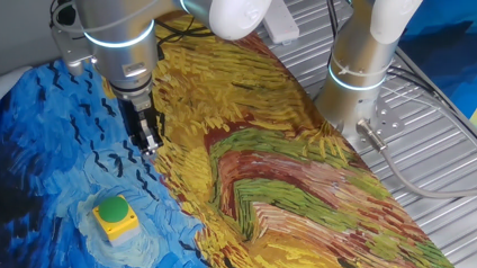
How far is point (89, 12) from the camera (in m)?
0.665
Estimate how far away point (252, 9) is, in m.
0.663
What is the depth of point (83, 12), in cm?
67.2
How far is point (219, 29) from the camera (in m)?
0.663
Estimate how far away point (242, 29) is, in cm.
67.8
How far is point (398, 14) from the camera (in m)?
0.929
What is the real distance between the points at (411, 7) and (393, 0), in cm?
6.5
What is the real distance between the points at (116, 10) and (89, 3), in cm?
3.4
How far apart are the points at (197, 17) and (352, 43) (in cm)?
44.7
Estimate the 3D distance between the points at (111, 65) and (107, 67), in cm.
0.9
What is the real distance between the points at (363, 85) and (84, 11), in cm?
63.3
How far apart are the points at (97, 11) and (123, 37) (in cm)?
5.1
